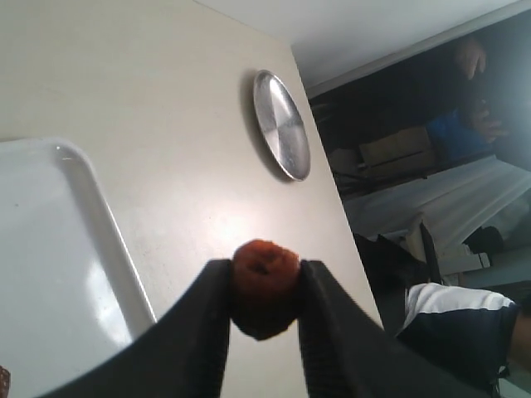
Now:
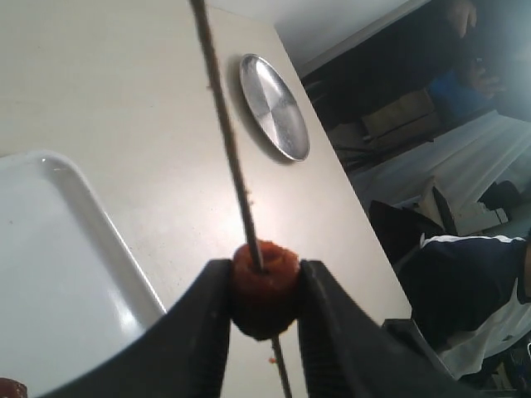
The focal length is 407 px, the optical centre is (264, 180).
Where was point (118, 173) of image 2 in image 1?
[125, 170]
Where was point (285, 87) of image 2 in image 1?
[294, 107]
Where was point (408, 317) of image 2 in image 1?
hidden
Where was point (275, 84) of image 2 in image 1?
[285, 102]
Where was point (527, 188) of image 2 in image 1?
[511, 236]
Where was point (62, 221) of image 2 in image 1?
[66, 211]
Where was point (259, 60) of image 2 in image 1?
[273, 78]
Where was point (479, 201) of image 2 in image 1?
[464, 243]
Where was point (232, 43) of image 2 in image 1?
[249, 57]
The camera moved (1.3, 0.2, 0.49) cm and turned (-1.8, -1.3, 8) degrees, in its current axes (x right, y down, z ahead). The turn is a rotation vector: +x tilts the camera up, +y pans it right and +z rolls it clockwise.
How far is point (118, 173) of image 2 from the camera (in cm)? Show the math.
In image 1: (125, 170)
Lens distortion: small
Corrected for the turn = (125, 170) rotated by (1.8, 1.3, -8) degrees = (134, 176)
Parallax in x = 134 - 118 = 16 px
Pixels from centre = 134 - 264 = -130 px
Depth = (focal length · move right - pixels from centre · move ahead) / parallax = (407 · 1.3 - (-130) · 0.49) / 16 = (529.1 - (-63.7)) / 16 = 592.8 / 16 = 37.0 cm
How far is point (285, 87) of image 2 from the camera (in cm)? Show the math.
In image 1: (294, 107)
Lens distortion: small
Corrected for the turn = (294, 107) rotated by (1.8, 1.3, -8) degrees = (292, 89)
Parallax in x = 292 - 285 = 7 px, too small to triangulate
Depth by eye ≈ 75.4 cm
